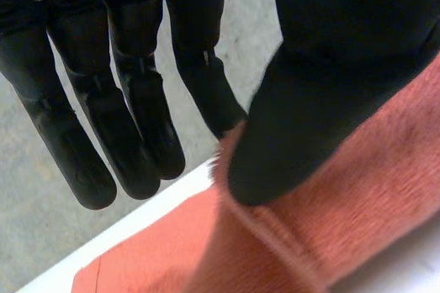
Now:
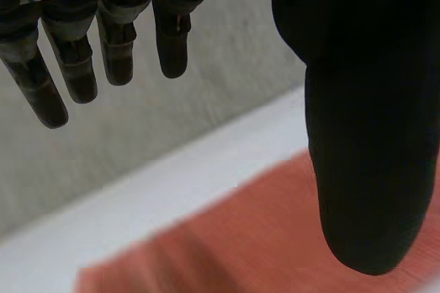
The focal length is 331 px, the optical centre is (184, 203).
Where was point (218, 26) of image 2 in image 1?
[227, 62]
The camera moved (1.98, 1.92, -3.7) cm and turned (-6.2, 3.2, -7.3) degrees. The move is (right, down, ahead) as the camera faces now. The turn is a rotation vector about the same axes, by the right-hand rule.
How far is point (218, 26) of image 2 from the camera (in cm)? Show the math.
In image 1: (227, 62)
Lens distortion: small
Corrected for the turn = (227, 62) rotated by (6.2, -3.2, 7.3) degrees = (231, 25)
Shift in x = 231 - 218 = 13 px
Pixels from centre = 231 - 184 = 47 px
Depth = (focal length * move right - pixels from centre * move ahead) / shift = (331 * 1.98 - 47 * (-3.7)) / 13 = (655.38 - (-173.9)) / 13 = 829.28 / 13 = 63.8 cm
